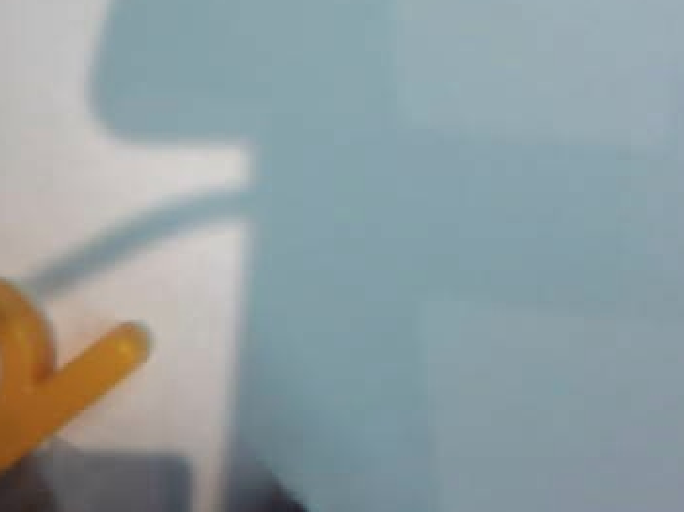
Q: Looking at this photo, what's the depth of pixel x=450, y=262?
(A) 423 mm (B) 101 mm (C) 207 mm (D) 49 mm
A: (B)
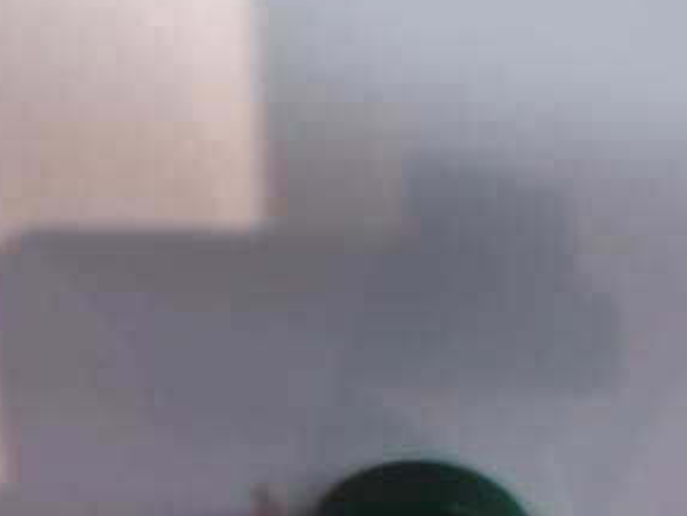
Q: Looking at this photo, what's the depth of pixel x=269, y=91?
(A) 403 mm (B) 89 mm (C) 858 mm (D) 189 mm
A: (B)
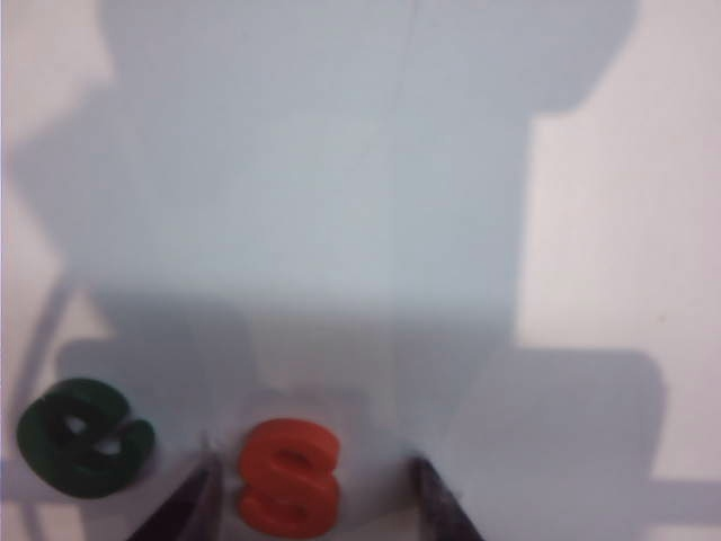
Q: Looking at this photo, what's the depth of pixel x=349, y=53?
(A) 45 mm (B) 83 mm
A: (B)
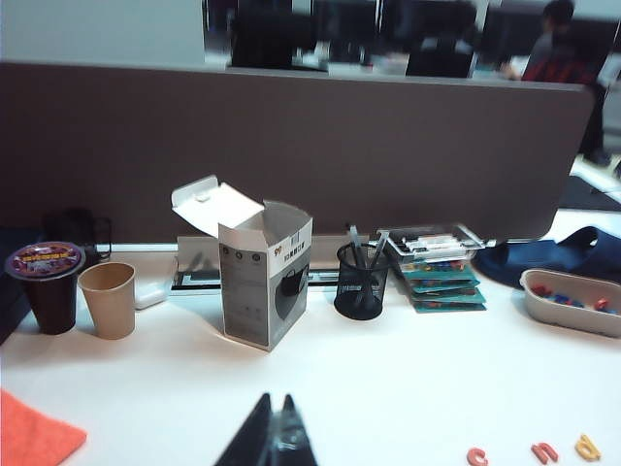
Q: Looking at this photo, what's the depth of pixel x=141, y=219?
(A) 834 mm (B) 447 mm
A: (A)
